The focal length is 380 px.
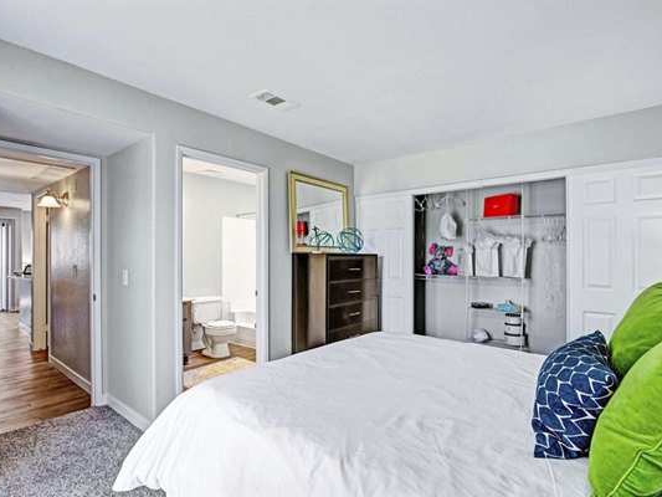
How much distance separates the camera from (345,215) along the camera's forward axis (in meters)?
4.75

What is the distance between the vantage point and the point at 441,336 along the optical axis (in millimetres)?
4538

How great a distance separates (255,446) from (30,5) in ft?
7.43

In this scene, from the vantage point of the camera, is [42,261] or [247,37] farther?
[42,261]

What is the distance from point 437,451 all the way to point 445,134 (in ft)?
10.5

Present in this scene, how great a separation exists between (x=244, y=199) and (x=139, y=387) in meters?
3.44

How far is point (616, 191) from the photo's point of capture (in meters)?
3.11

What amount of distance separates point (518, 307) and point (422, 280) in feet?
3.74

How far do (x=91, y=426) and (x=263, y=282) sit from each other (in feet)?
5.61

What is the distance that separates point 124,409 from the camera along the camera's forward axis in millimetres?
3123

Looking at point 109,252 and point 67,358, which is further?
point 67,358

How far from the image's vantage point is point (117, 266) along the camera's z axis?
3.26 meters

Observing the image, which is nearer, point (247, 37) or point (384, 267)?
point (247, 37)

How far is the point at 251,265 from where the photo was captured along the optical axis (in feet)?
18.9

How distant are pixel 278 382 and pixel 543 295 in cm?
321

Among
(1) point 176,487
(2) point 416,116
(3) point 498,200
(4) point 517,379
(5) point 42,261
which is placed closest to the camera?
(1) point 176,487

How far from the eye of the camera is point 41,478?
2254 millimetres

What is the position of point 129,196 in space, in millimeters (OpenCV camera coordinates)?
(-1604, -412, 3084)

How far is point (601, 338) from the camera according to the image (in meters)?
1.56

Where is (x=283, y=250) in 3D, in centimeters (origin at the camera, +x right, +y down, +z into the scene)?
(-47, 2, 383)

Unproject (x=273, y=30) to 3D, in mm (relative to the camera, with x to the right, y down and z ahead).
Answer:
(-304, -1164, 2043)

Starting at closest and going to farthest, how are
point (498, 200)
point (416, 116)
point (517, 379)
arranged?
point (517, 379), point (416, 116), point (498, 200)

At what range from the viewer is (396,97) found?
9.43ft
